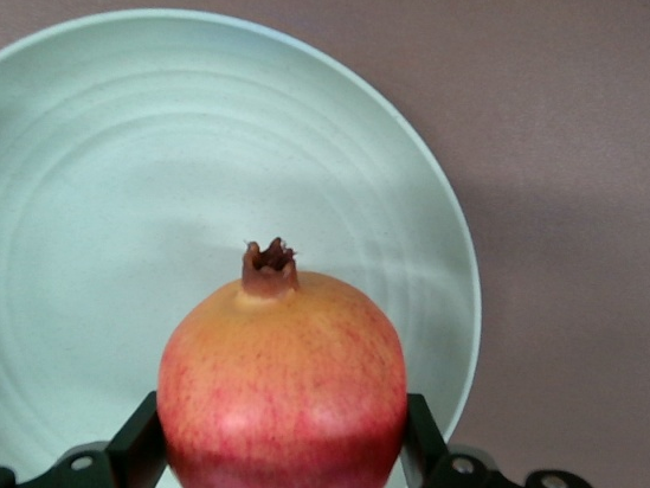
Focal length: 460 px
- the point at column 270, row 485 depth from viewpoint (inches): 4.2
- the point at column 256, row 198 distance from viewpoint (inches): 7.3
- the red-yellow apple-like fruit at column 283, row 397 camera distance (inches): 4.3
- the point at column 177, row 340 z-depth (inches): 4.9
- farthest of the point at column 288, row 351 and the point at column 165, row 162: point at column 165, row 162
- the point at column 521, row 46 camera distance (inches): 7.0
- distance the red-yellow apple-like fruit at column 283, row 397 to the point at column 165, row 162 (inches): 4.5
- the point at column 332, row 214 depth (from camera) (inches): 7.3
